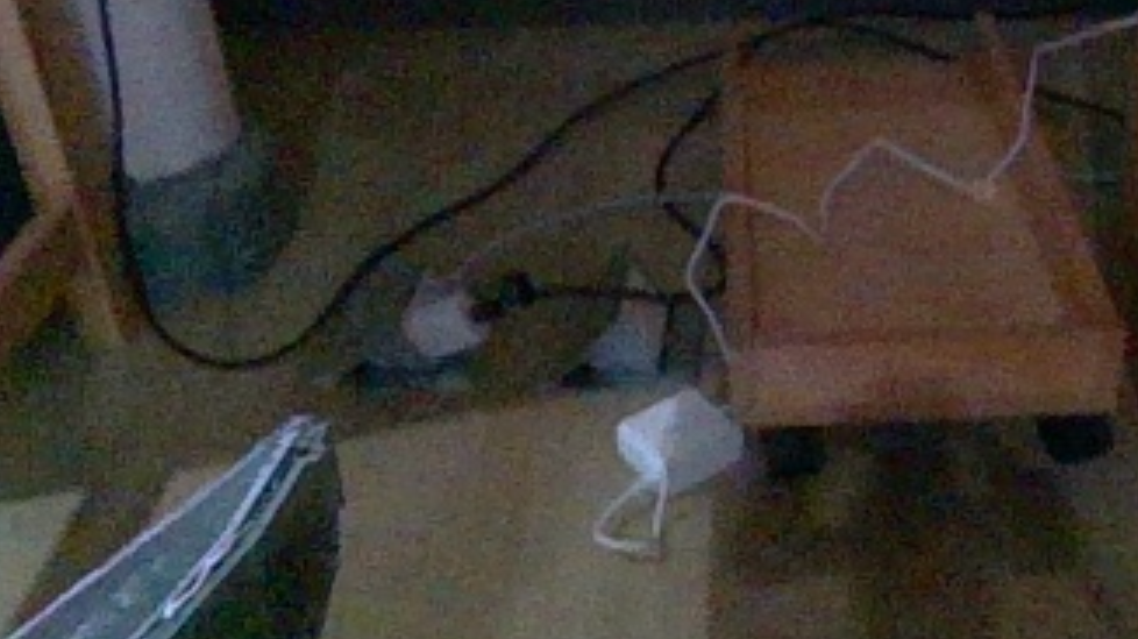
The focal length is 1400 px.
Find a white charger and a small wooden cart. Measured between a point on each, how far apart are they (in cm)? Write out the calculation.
White charger: at (678, 441), depth: about 88.5 cm
Small wooden cart: at (916, 232), depth: about 103.8 cm
Difference in the image plane: about 20.8 cm
Depth difference = 103.8 - 88.5 = 15.3 cm
Straight-line distance = sqrt(difference in the image plane^2 + depth difference^2) = sqrt(20.8^2 + 15.3^2) = 25.8 cm
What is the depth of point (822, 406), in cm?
90.7
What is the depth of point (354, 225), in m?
1.136
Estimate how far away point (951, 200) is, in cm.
107.5
